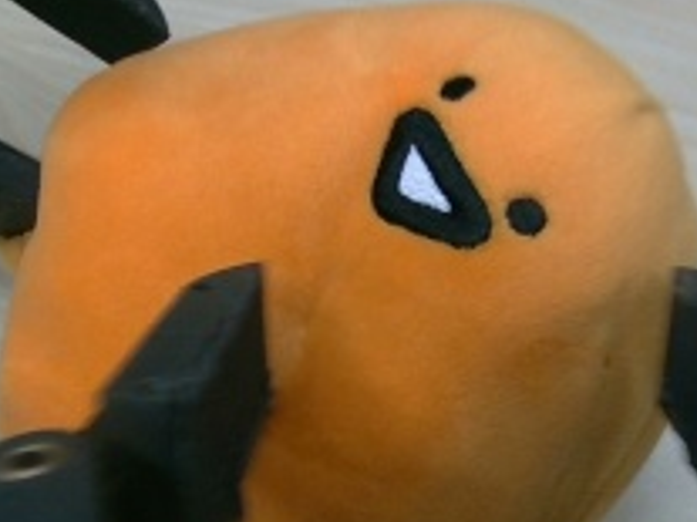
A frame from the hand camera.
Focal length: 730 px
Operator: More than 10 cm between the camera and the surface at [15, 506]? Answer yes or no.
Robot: No.
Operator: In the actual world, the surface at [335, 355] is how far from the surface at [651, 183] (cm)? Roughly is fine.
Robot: About 5 cm.
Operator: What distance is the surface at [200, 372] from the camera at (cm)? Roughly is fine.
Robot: About 7 cm.
